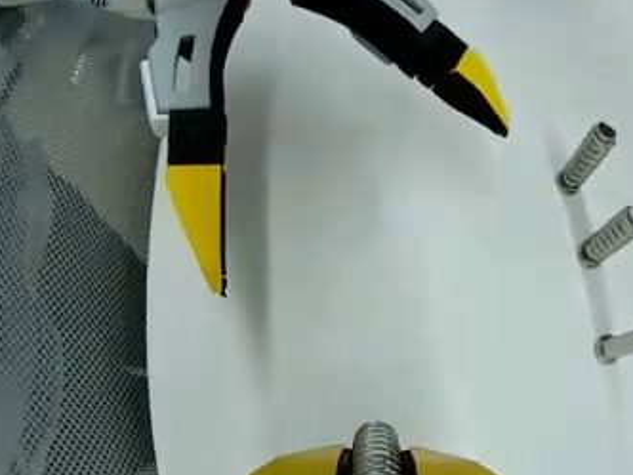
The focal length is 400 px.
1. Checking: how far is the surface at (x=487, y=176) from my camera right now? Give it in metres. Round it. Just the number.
0.23
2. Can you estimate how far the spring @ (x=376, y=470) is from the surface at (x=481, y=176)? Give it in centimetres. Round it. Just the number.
18
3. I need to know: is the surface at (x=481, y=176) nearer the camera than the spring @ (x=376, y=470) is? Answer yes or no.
no
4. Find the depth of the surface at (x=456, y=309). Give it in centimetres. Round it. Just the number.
20
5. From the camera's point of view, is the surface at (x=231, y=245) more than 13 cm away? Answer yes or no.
yes
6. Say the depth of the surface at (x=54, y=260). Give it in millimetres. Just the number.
219
